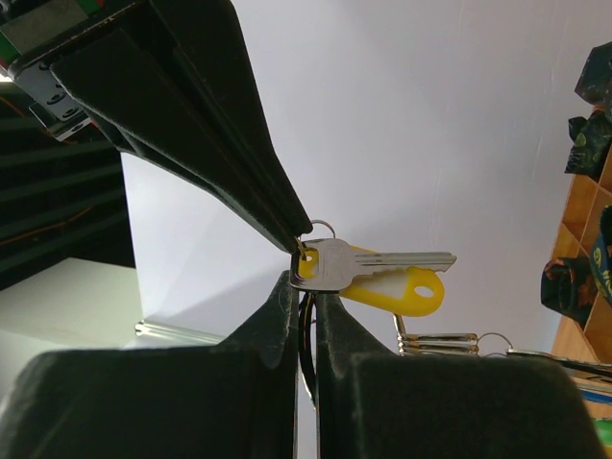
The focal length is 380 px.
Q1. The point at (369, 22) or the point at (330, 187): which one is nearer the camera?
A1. That would be the point at (369, 22).

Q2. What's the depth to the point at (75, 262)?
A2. Estimated at 196.4 cm.

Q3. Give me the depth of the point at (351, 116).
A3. Around 67.8 cm.

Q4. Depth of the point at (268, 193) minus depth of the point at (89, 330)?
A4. Close to -129.6 cm.

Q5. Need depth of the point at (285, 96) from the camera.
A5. About 70.2 cm.

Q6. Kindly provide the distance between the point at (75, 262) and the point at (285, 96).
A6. It comes to 177.2 cm.

